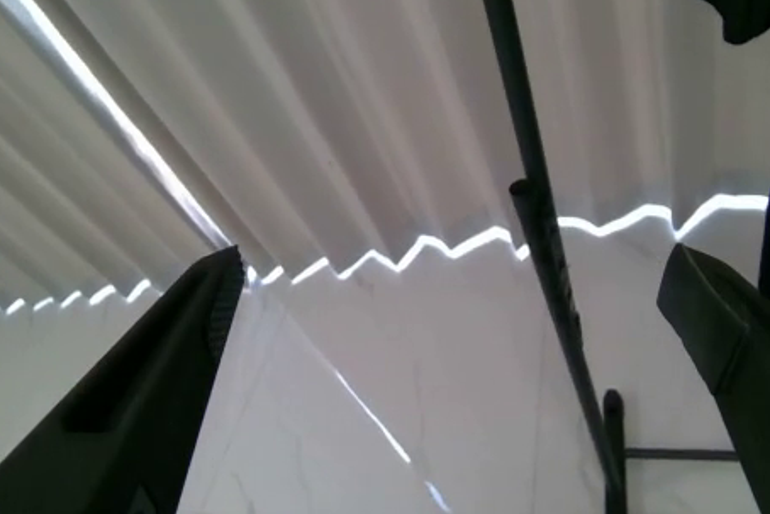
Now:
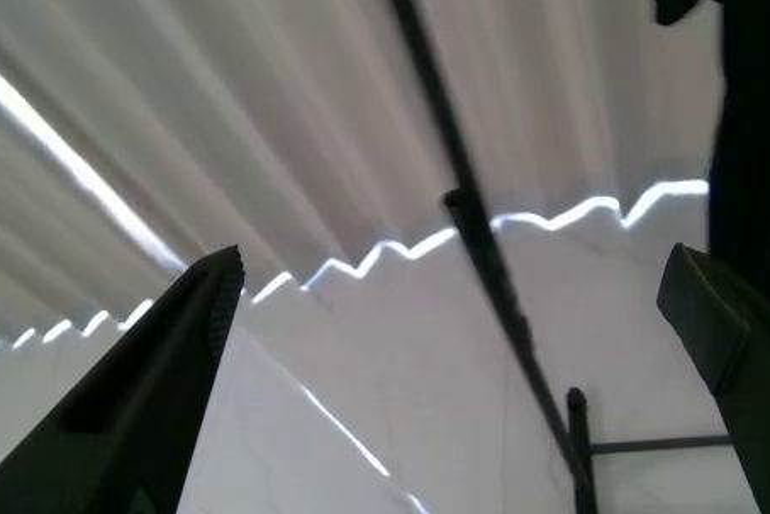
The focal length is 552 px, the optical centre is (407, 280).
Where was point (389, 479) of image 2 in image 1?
[411, 467]
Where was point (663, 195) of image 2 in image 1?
[720, 209]
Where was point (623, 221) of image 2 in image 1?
[675, 232]
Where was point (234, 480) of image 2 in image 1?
[266, 454]
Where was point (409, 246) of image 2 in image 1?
[451, 245]
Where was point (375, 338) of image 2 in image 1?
[413, 326]
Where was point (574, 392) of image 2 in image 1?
[611, 395]
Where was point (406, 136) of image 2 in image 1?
[459, 128]
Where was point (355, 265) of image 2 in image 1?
[395, 259]
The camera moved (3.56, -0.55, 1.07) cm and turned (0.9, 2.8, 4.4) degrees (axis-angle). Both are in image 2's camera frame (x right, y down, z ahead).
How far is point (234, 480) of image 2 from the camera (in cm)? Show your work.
Match in image 1: (266, 454)
Lens distortion: small
Without the rotation = (266, 454) rotated by (-0.9, -2.8, -4.4) degrees = (251, 478)
Shift in x = 251 - 234 = 17 px
Pixels from centre = 251 - 407 = -156 px
Depth = (focal length · move right - pixels from centre · move ahead) / shift = (552 · 3.56 - (-156) · 1.07) / 17 = (1965.12 - (-166.92)) / 17 = 2132.04 / 17 = 125.4 cm
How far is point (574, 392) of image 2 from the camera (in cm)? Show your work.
Match in image 1: (611, 395)
Lens distortion: small
Without the rotation = (611, 395) rotated by (-0.9, -2.8, -4.4) degrees = (590, 387)
Shift in x = 590 - 574 = 16 px
Pixels from centre = 590 - 407 = 183 px
Depth = (focal length · move right - pixels from centre · move ahead) / shift = (552 · 3.56 - 183 · 1.07) / 16 = (1965.12 - 195.81) / 16 = 1769.31 / 16 = 110.6 cm
